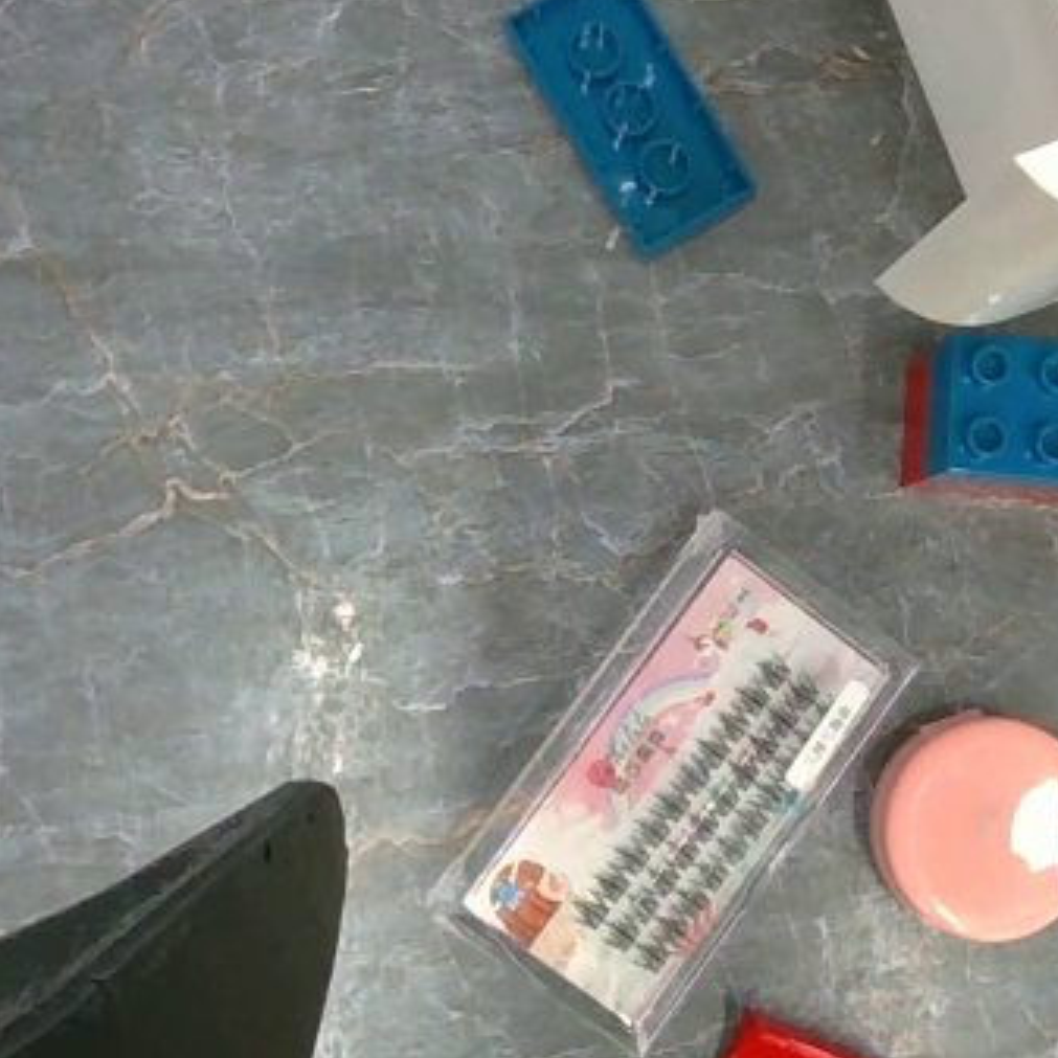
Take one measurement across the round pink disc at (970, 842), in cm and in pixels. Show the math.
Physical size ~ 5.3 cm
Edge pixels: (958, 934), (987, 716)
Size in pixels = sqrt((987 - 958)**2 + (934 - 716)**2) = 220 px
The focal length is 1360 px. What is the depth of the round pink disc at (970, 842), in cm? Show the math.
Distance from the camera = focal length * physical size / size in pixels = 1360 * 5.3 / 220 = 32.8 cm
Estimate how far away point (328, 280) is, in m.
0.322
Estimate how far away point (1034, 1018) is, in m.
0.347
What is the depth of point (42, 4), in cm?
31.3
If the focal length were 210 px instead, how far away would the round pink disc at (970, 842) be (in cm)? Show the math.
Distance from the camera = focal length * physical size / size in pixels = 210 * 5.3 / 220 = 5.1 cm
